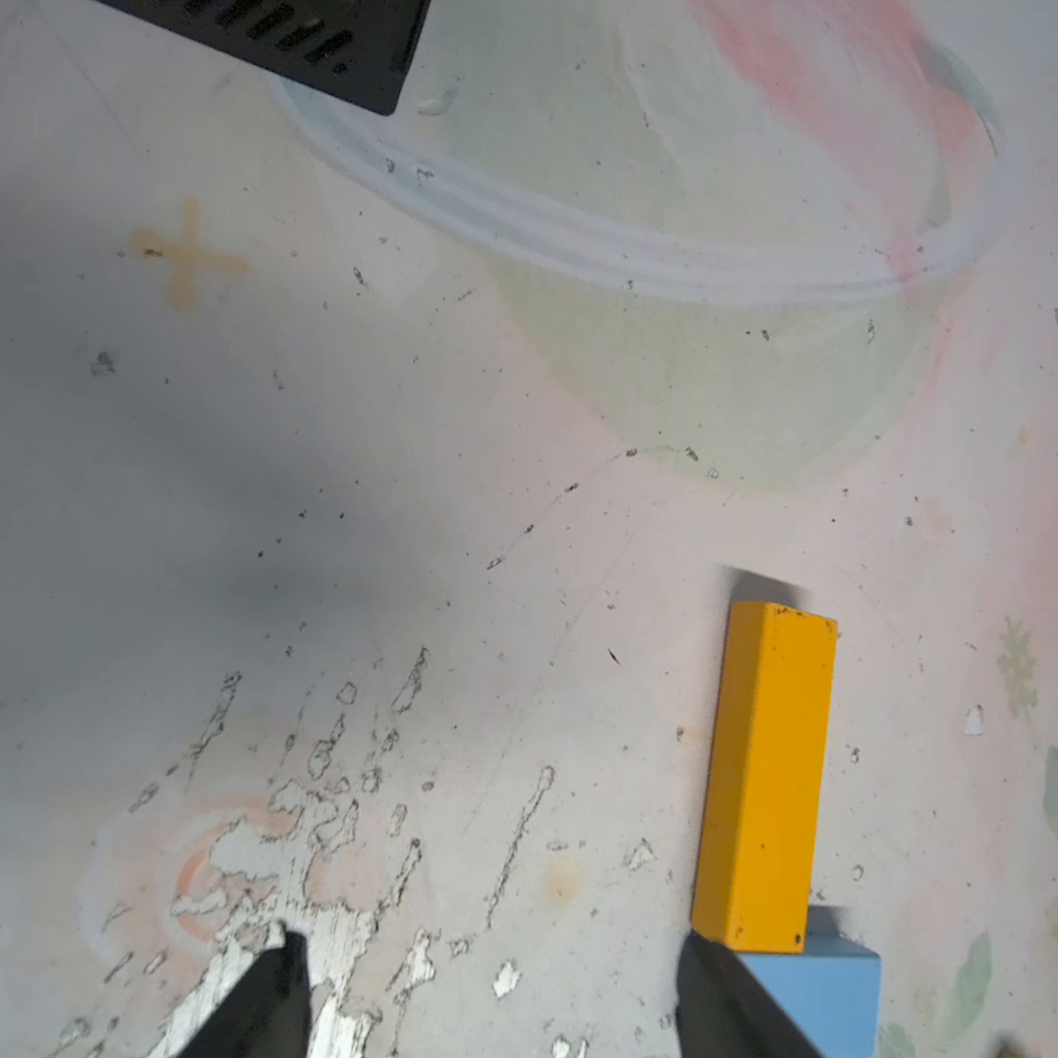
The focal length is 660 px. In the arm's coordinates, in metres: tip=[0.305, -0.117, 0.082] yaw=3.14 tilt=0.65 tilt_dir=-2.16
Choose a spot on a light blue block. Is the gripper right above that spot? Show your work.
Light blue block: pixel (824, 983)
Where the gripper would land: (383, 803)
Gap right in the image: about 0.123 m
Gap up in the image: about -0.057 m
Image right, in the arm's axes = (cos(yaw), sin(yaw)) = (cos(3.14), sin(3.14)) = (-1.000, 0.002)
Image up, in the arm's axes = (-sin(yaw), cos(yaw)) = (-0.002, -1.000)
Move = gap right * image right + gap up * image up = 0.123 * (-1.000, 0.002) + (-0.057) * (-0.002, -1.000) = (-0.123, 0.057) m
Goal = tip + move = (0.305, -0.117) + (-0.123, 0.057) = (0.182, -0.060) m
Length of the move = sqrt((-0.123)^2 + 0.057^2) = 0.136 m
Lined up (within 0.02 m)? 0.136 >= 0.02, so no
